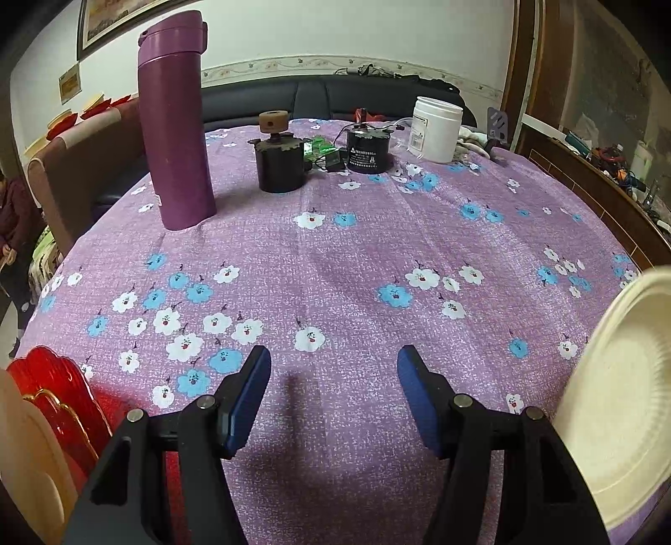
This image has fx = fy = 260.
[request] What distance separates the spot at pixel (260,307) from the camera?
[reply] 17.2cm.
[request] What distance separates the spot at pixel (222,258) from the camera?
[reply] 20.3cm.
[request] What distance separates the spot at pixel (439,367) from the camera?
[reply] 14.7cm.
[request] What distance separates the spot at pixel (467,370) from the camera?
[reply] 14.4cm.
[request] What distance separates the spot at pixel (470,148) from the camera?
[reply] 43.1cm.
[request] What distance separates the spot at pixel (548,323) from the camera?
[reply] 16.8cm.
